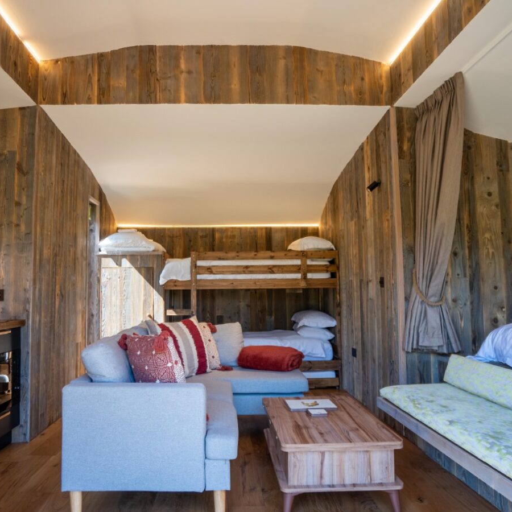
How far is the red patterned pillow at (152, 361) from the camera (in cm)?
218.8
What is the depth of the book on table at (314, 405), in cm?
258.0
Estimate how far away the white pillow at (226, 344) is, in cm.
372.9
